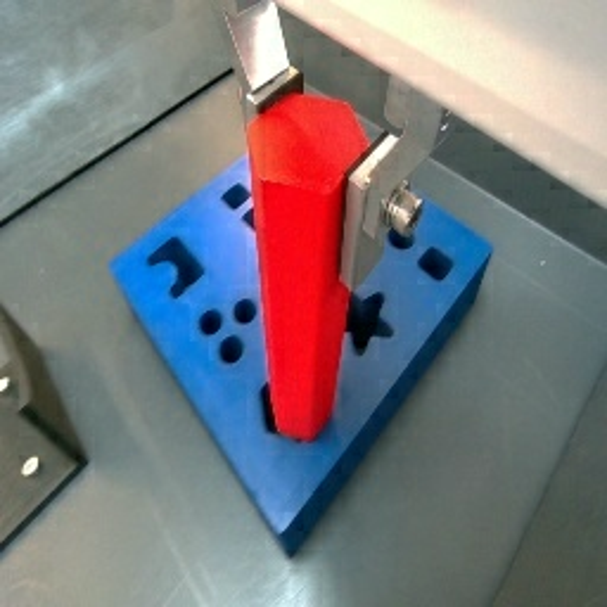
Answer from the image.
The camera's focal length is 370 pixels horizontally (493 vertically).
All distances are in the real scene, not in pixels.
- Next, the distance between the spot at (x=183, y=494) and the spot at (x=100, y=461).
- 7.4 centimetres
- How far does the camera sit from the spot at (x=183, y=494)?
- 27.0 centimetres
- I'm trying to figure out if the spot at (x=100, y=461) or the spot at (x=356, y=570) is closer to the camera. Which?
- the spot at (x=356, y=570)
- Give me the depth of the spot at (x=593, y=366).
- 29.2 centimetres
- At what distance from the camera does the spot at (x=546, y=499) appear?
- 23.6 centimetres
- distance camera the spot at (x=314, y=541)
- 24.8 centimetres
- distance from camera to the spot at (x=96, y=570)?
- 25.1 centimetres
